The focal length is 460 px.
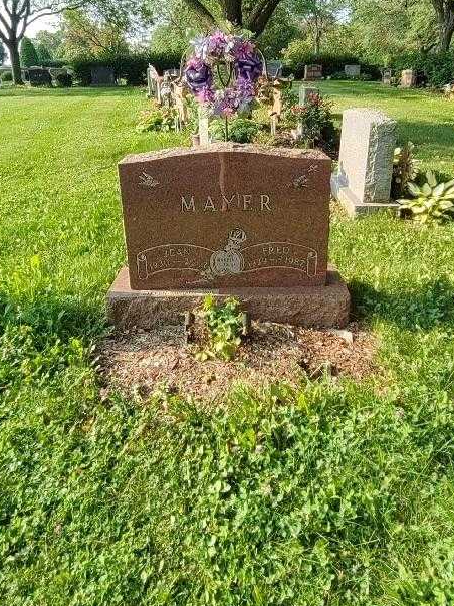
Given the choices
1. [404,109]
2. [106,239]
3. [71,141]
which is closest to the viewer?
[106,239]

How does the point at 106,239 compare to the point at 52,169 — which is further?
the point at 52,169

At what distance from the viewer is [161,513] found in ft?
7.40

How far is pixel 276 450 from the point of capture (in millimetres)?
2485

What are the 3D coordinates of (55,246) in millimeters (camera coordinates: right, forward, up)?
(-1757, 4771, 616)

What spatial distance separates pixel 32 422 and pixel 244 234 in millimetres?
1670

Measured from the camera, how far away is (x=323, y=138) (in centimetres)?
812

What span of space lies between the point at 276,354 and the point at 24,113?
14612 mm

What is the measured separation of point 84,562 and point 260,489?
78 cm

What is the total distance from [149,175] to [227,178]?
1.69ft

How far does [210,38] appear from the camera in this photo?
12.2ft

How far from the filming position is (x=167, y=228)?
3107 mm

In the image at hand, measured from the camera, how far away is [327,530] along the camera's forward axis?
6.99 feet

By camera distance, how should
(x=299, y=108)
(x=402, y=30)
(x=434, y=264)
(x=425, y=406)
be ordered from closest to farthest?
(x=425, y=406) → (x=434, y=264) → (x=299, y=108) → (x=402, y=30)

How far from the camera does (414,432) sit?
2481mm

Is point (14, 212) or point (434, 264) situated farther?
point (14, 212)

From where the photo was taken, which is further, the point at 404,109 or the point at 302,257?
the point at 404,109

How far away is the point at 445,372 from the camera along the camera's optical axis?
2822 mm

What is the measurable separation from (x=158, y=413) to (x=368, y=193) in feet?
12.9

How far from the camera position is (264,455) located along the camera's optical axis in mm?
2448

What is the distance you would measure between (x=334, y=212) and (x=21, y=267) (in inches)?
144

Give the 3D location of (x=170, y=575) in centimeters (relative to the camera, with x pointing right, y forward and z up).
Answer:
(-22, 204, -104)

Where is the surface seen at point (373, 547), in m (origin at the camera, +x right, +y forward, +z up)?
(0.60, 2.06, -0.96)
